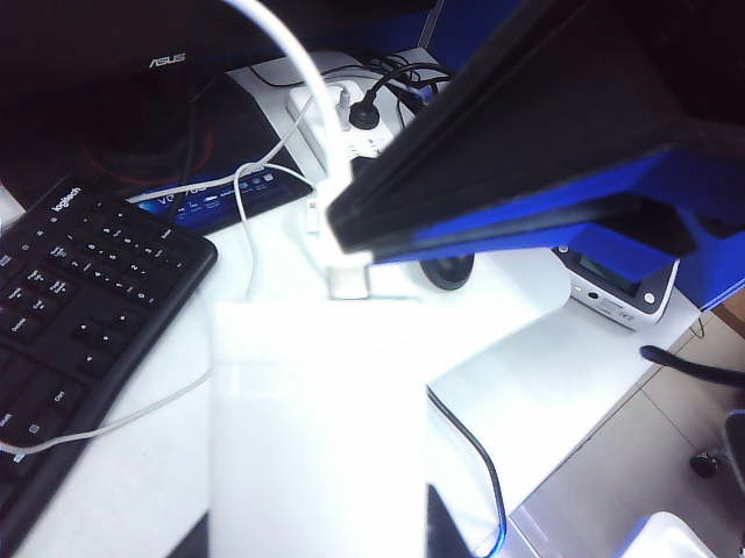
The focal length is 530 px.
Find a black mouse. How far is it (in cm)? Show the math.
Position in the image: (448, 273)
Endpoints: (428, 276), (470, 271)
Apparent size = √((470 - 428)² + (276 - 271)²) = 42 px
Actual size ≈ 4.4 cm
Distance = focal length × actual size / apparent size = 530 × 4.4 / 42 = 55.5 cm
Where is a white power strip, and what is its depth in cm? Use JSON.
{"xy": [363, 142], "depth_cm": 58.4}
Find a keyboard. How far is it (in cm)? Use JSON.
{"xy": [97, 273], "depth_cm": 41.1}
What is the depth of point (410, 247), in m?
0.109
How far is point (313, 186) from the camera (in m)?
0.560
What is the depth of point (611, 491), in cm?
134.2
